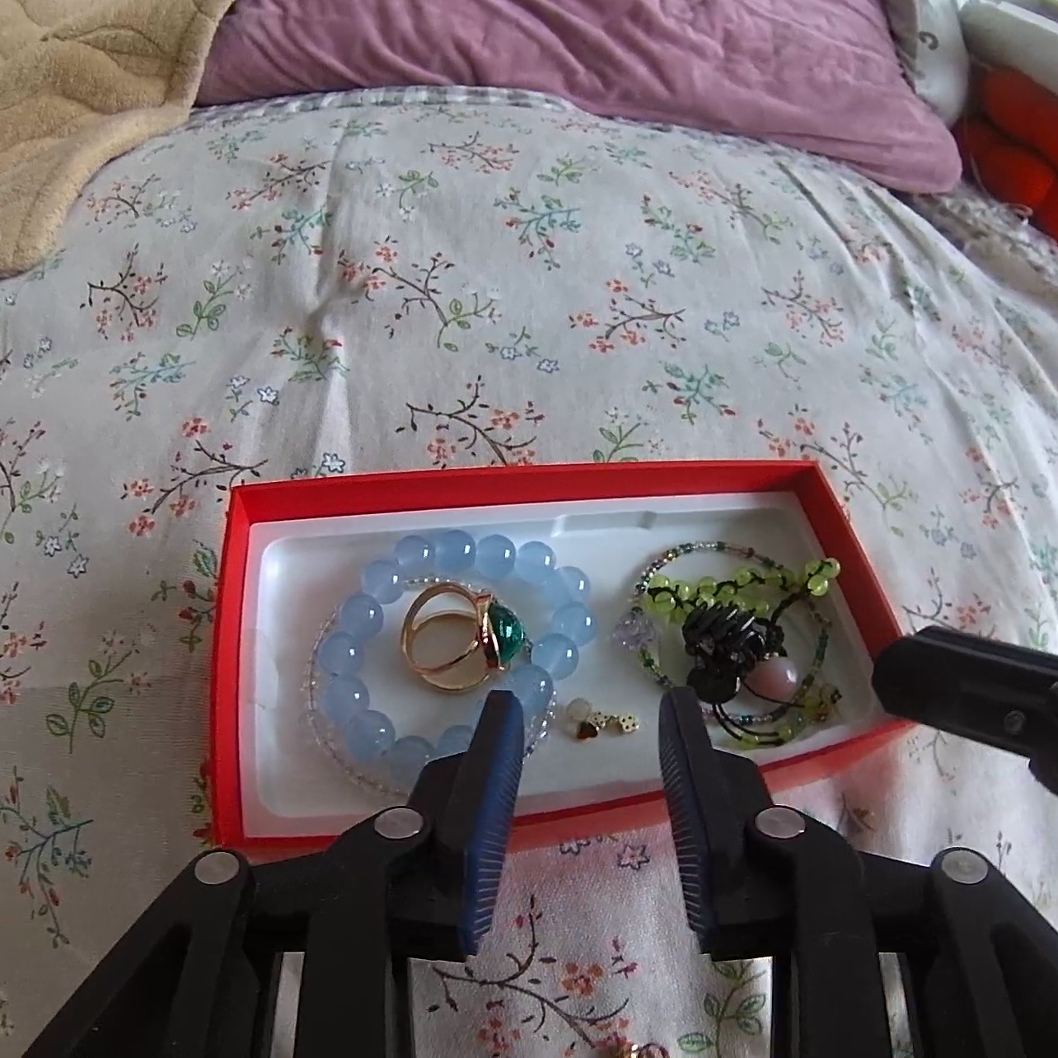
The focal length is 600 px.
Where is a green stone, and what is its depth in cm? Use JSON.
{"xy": [507, 628], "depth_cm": 14.4}
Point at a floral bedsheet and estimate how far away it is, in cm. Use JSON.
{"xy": [315, 286], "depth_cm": 25.3}
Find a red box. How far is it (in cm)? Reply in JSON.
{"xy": [411, 490], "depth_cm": 15.8}
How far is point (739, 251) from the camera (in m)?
0.324
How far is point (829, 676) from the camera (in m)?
0.170
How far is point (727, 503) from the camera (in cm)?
19.1
